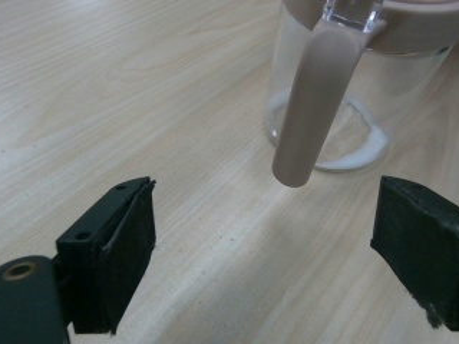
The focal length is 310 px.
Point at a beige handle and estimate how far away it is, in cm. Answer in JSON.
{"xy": [336, 43], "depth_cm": 9.9}
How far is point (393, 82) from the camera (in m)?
0.134
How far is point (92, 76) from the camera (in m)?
0.216
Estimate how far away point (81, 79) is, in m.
0.213
